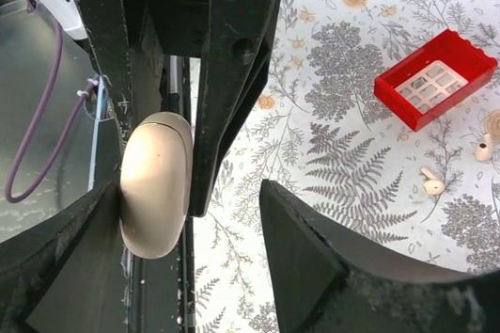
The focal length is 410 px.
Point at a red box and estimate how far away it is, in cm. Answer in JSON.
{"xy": [462, 59], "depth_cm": 43.0}
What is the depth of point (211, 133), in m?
0.16
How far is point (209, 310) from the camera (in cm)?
42.4
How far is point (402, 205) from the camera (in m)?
0.40
